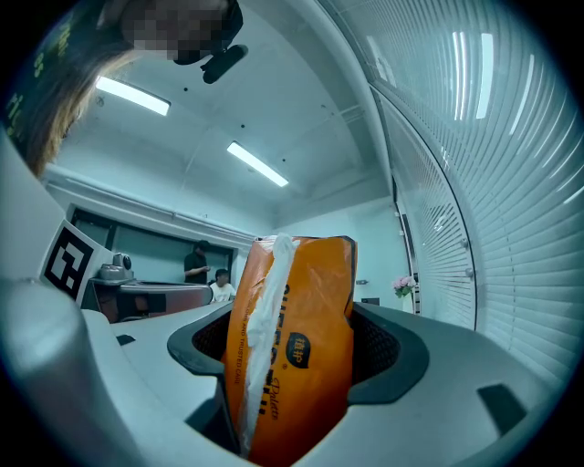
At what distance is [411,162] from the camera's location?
71.8 cm

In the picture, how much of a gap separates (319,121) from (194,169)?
263.6cm

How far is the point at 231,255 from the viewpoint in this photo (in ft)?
10.43

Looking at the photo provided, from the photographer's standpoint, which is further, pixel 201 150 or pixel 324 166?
pixel 324 166

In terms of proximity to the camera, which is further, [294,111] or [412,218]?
[294,111]

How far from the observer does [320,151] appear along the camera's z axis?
2.58 metres

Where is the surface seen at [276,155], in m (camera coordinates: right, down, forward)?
(-0.342, -1.570, 2.576)

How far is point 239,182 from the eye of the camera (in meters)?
3.14

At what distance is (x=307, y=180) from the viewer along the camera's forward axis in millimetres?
3381

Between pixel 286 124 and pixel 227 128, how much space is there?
1001 millimetres

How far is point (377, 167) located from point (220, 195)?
3556 millimetres

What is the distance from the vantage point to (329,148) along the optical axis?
2.50 m

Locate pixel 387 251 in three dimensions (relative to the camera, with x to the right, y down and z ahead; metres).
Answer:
(1.581, 0.312, 2.037)

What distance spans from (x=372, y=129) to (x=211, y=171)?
10.591ft

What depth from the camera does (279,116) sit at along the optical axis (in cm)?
183.2

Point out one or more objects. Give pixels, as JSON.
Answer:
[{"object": "packet", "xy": [293, 357]}]

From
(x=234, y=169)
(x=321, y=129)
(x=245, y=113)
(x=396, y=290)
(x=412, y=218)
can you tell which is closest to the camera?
(x=396, y=290)

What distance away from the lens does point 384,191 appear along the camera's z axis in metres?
2.37
